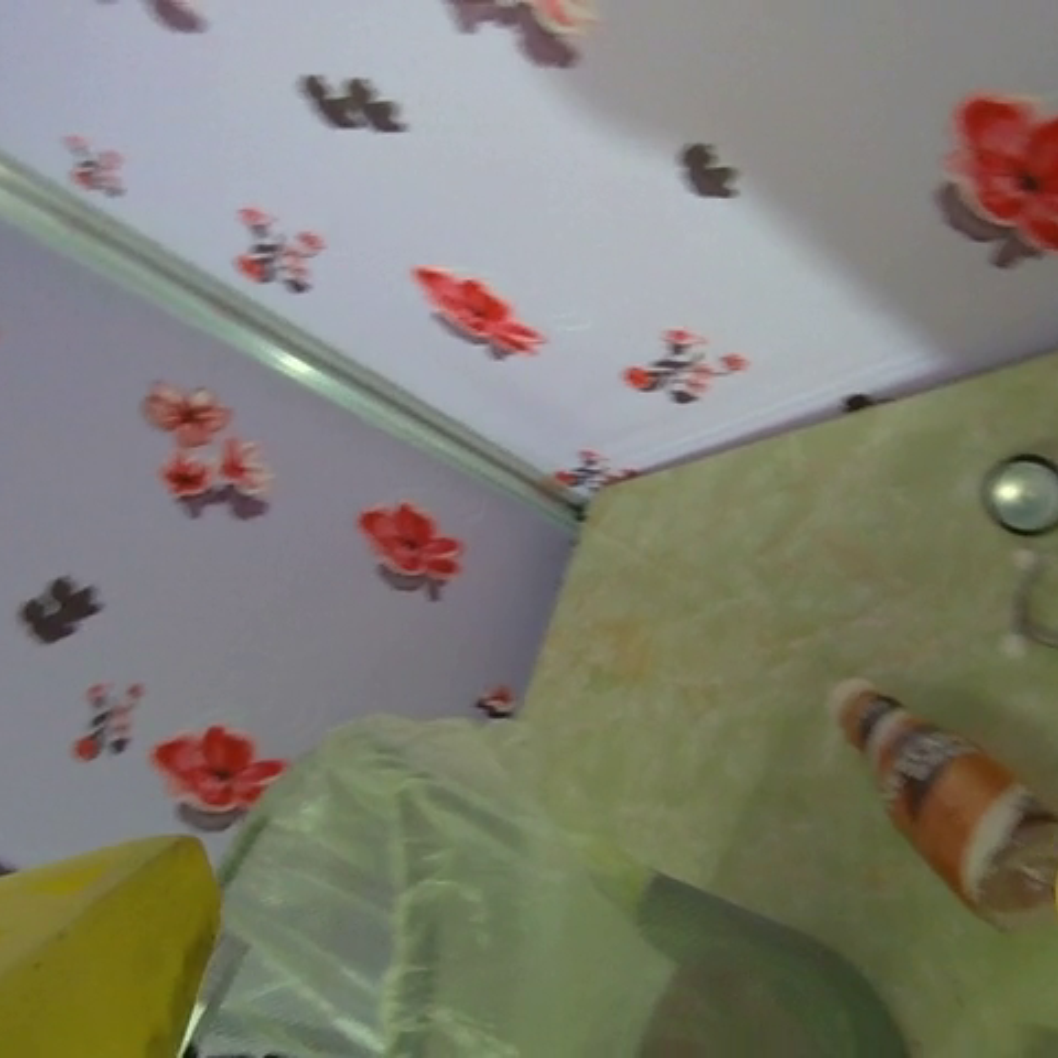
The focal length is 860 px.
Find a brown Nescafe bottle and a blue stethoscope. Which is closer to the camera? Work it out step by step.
Brown Nescafe bottle: pixel (981, 832), depth ~ 36.0 cm
Blue stethoscope: pixel (1032, 494), depth ~ 46.9 cm
Compare the depths: 36.0 < 46.9
Answer: brown Nescafe bottle
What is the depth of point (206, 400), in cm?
78.8
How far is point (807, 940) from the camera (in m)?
0.463
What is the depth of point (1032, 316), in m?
0.529
